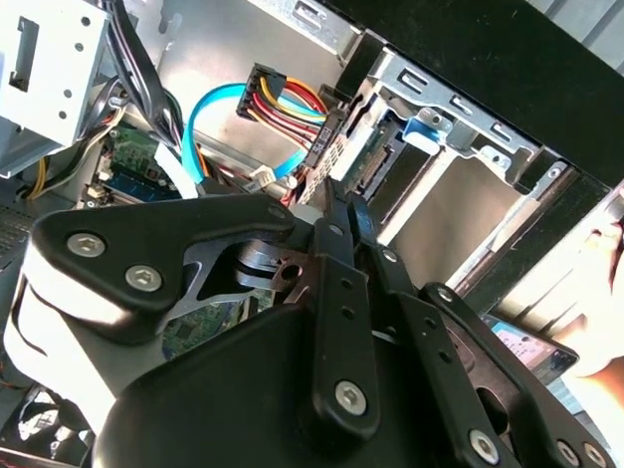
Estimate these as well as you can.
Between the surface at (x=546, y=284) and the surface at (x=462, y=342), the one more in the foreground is the surface at (x=462, y=342).
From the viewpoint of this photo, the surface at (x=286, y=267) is 11.5 centimetres away.
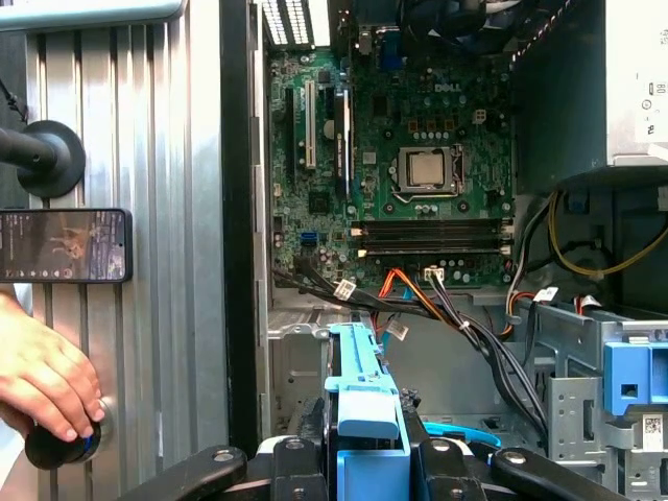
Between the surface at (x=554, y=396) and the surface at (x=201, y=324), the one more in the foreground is the surface at (x=554, y=396).
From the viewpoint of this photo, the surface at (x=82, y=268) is 43.7 centimetres away.
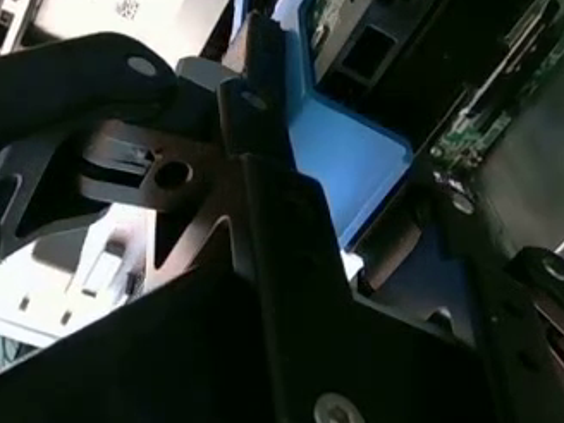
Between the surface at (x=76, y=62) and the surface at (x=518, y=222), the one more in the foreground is the surface at (x=76, y=62).
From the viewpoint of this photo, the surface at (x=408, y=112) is 12.7 centimetres away.
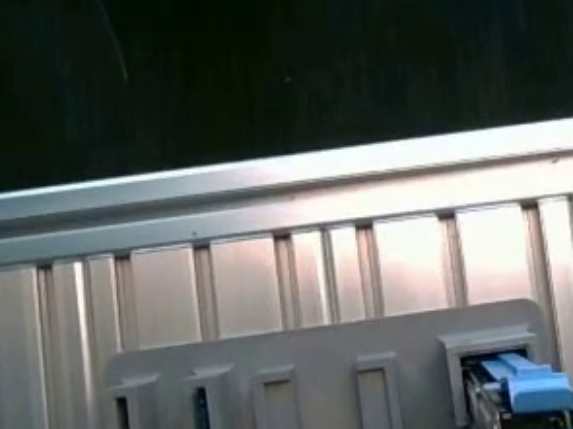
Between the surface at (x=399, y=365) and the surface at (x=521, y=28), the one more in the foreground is the surface at (x=399, y=365).
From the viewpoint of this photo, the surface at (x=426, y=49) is 112.4 centimetres away.
